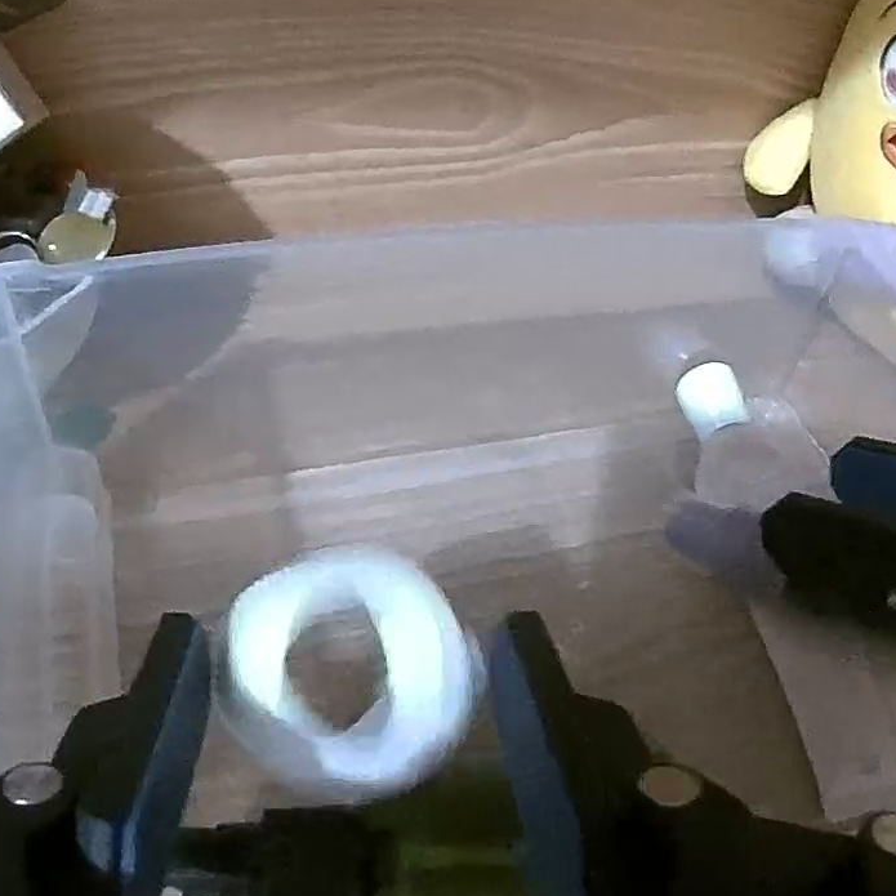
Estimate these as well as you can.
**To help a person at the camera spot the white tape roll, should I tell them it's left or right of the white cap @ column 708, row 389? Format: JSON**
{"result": "left"}

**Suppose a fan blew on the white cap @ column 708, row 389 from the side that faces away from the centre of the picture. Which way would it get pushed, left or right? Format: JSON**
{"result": "left"}

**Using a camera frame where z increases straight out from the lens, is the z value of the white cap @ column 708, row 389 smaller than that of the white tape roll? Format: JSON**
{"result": "no"}

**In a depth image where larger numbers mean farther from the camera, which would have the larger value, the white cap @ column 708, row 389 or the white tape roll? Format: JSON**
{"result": "the white cap"}

